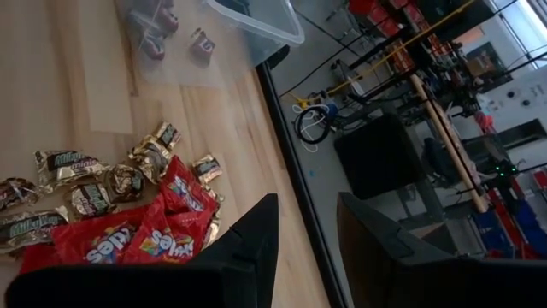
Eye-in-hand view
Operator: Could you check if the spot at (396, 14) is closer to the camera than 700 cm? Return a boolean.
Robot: True
